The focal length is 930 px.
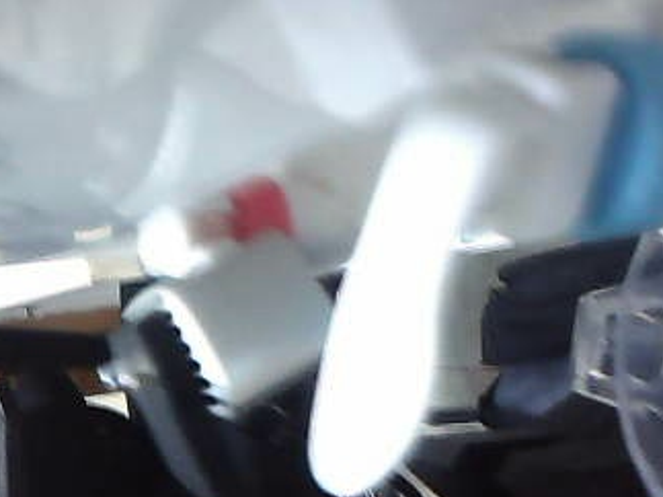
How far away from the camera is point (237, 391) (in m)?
0.141

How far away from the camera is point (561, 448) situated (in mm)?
203

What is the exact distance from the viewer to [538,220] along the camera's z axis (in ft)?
0.366

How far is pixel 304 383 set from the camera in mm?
148

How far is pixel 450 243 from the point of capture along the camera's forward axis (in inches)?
4.17

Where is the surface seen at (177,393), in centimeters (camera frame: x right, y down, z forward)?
(-2.4, 2.2, 14.3)

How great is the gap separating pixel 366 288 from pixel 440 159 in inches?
0.75

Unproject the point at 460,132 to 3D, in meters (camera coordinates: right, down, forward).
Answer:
(0.014, -0.013, 0.103)

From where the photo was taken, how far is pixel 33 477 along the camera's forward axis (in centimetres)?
84.0

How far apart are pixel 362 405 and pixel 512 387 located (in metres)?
0.641

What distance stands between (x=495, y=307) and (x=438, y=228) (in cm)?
65.2

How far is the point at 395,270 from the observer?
0.364 ft

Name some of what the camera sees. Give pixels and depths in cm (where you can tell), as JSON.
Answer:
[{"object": "vertical switch", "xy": [388, 309], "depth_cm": 11.2}, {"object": "cold water outlet", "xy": [631, 126]}]

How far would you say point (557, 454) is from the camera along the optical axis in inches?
7.97

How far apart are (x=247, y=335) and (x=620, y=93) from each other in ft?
0.217

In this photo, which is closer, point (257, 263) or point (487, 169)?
point (487, 169)
